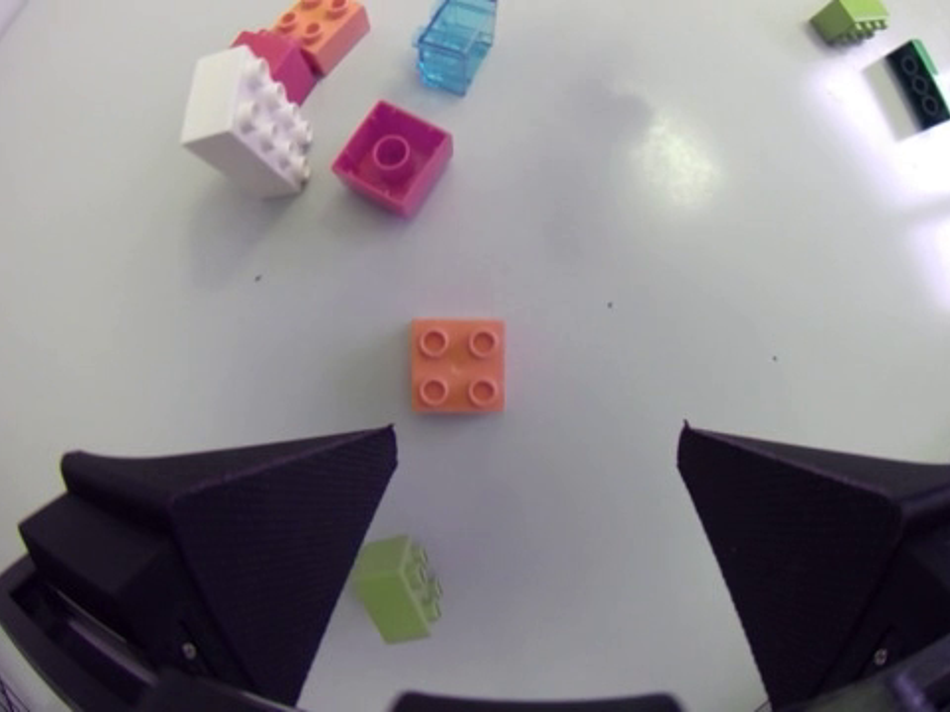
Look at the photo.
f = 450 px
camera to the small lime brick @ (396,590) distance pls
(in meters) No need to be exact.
Approximately 0.13 meters
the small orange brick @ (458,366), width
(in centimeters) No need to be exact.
Approximately 3 centimeters
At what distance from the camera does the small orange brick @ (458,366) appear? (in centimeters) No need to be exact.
Approximately 15 centimeters
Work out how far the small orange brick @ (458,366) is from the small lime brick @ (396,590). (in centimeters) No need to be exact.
Approximately 8 centimeters
